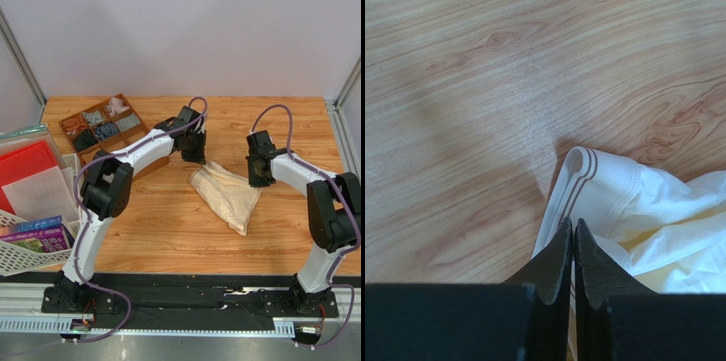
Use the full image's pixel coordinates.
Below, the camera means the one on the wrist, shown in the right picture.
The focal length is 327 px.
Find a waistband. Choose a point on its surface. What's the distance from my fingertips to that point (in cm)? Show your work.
Where the fingertips would meet: at (574, 225), depth ≈ 14.9 cm
Waistband: at (581, 169), depth ≈ 16.5 cm
Forward = object depth - fingertip depth = 16.5 - 14.9 = 1.6 cm
Right of the fingertips ≈ 0.4 cm
Down from the fingertips ≈ -2.6 cm
Total distance = √(forward² + right² + down²) = √(1.6² + 0.4² + (-2.6)²) = 3.1 cm
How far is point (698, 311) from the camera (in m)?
0.032
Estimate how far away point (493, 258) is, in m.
0.173
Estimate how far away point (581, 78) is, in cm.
16.1
